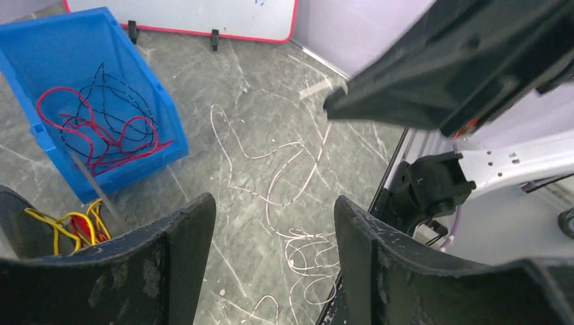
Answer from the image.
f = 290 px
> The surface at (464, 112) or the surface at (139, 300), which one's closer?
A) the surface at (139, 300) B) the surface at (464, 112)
A
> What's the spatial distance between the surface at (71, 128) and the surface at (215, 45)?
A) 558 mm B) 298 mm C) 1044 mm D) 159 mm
B
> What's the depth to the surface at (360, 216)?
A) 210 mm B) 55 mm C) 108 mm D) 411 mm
C
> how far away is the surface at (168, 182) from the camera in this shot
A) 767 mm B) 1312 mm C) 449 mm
C
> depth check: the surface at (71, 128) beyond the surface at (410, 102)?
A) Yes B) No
A
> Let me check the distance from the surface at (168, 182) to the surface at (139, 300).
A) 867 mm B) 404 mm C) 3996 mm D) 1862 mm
B
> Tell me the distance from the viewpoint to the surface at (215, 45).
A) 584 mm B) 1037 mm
A
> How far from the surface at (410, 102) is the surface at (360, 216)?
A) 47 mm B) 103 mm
B
